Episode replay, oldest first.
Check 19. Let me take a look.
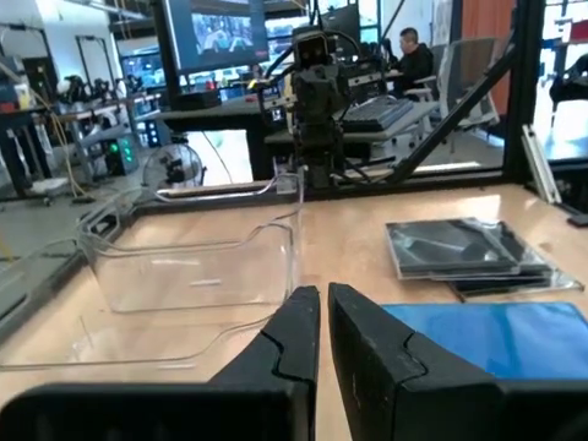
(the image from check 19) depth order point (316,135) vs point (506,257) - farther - point (316,135)
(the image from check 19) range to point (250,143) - 1174 millimetres
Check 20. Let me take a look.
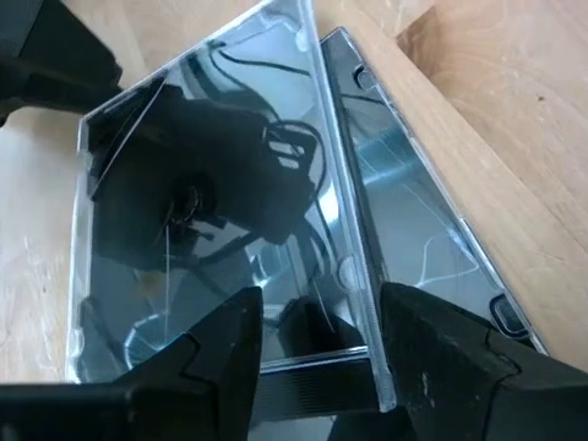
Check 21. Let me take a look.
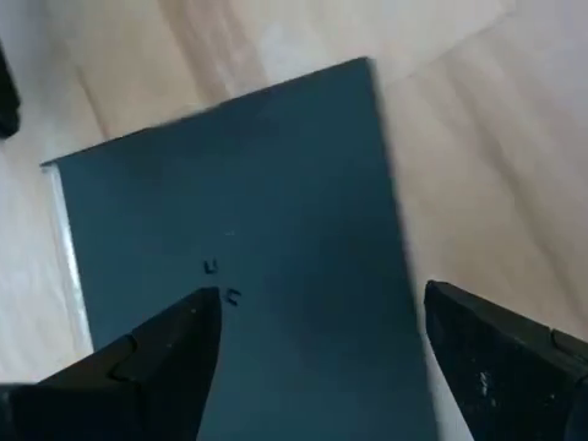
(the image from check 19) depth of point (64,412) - 34 millimetres
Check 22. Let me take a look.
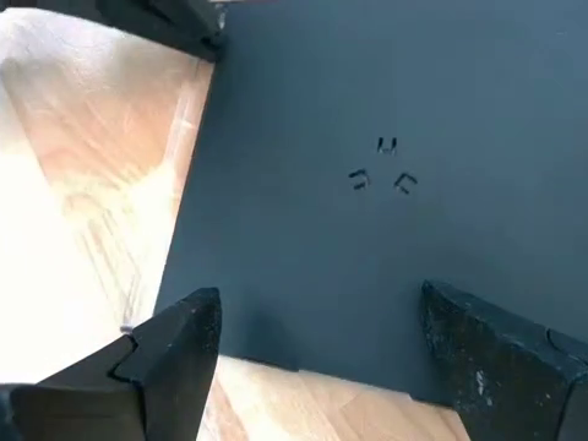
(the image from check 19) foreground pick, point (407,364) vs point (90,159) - point (407,364)
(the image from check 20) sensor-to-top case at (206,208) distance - 168 millimetres
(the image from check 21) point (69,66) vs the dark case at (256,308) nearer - the dark case at (256,308)
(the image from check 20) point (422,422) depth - 83 millimetres
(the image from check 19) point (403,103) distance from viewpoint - 1252 millimetres
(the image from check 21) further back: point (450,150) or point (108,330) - point (108,330)
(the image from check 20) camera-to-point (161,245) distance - 174 millimetres
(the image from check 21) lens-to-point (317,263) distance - 125 millimetres
